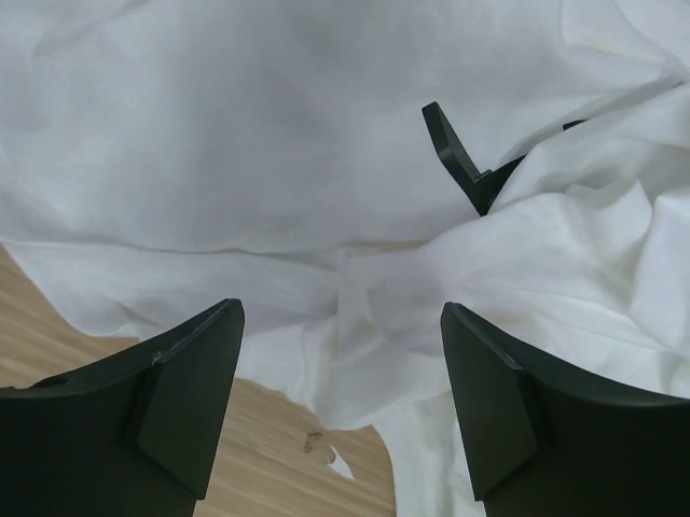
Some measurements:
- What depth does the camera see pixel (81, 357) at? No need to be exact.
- 20 cm
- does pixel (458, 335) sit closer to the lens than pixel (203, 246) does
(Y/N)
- Y
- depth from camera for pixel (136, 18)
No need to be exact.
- 16 cm
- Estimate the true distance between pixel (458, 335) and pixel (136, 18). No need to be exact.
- 17 cm
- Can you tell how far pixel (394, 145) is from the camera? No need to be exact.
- 19 cm
